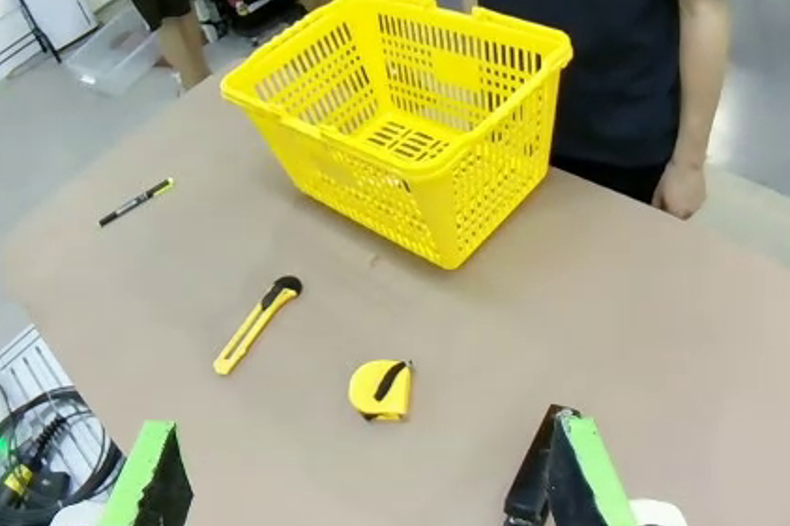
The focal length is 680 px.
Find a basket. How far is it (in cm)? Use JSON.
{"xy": [405, 111], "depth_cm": 95.6}
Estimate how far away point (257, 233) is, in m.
0.882
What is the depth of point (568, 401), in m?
0.603
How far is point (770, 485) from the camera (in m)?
0.485
